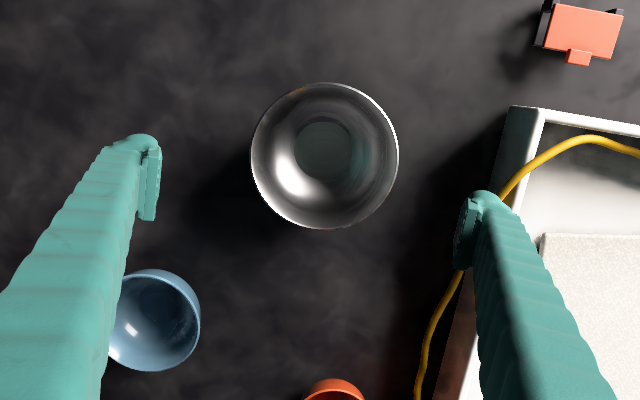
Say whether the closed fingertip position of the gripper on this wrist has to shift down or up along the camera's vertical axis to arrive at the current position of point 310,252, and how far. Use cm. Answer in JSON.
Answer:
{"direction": "down", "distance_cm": 4.5}

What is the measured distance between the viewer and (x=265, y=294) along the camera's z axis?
399 mm

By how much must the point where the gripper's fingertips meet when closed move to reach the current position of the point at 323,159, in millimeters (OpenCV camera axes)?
(8, -30, 60)

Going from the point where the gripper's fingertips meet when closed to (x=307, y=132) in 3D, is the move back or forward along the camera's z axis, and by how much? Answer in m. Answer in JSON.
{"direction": "forward", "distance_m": 0.055}

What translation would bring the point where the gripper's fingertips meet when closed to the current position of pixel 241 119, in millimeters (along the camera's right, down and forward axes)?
(-56, -62, 59)

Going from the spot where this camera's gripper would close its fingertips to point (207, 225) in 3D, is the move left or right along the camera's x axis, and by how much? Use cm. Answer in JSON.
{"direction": "left", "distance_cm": 8.7}

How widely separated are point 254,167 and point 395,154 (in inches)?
3.88

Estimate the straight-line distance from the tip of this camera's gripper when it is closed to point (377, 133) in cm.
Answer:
7.9

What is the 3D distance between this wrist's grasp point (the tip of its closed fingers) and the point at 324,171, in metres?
0.067

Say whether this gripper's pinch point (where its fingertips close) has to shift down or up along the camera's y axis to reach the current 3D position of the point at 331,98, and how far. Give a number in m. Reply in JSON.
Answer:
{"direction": "up", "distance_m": 0.073}

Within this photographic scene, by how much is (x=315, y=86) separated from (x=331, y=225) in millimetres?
98

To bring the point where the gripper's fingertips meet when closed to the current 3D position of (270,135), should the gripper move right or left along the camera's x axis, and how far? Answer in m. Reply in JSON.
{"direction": "left", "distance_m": 0.031}

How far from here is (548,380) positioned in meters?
0.102

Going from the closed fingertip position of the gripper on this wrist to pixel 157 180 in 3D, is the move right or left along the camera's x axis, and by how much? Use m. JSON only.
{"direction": "left", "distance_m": 0.085}

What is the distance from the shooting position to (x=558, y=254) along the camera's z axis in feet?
1.240

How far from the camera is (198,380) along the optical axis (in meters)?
0.419

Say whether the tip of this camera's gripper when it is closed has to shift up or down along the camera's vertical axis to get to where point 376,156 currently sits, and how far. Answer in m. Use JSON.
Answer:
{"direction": "up", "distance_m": 0.032}

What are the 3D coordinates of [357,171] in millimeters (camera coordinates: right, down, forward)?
(29, -22, 361)

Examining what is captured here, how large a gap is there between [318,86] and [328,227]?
9.9cm

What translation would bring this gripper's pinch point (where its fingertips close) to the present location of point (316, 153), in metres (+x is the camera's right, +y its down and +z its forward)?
(0.003, -0.035, 0.059)
